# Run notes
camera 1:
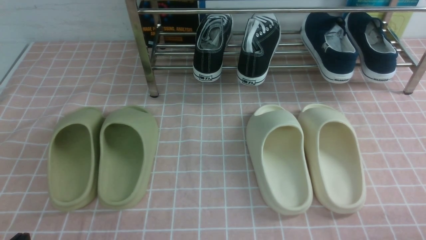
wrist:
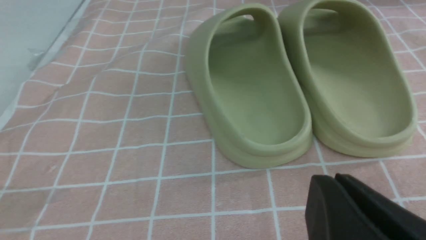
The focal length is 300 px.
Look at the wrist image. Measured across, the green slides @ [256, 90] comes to 9.9cm.
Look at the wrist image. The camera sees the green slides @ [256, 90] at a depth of 31.9cm.
